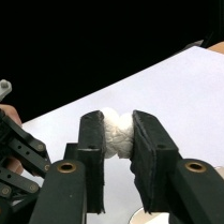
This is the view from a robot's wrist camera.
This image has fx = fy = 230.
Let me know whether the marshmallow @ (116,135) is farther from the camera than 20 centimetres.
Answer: No.
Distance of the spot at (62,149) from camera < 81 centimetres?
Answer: Yes.
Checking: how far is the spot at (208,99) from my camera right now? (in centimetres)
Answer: 41.3 centimetres, roughly.
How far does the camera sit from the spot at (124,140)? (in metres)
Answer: Somewhere near 0.102 metres.
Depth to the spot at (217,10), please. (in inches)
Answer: I'd say 40.0 inches.
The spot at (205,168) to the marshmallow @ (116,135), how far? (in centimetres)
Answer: Somewhere around 4.1 centimetres.
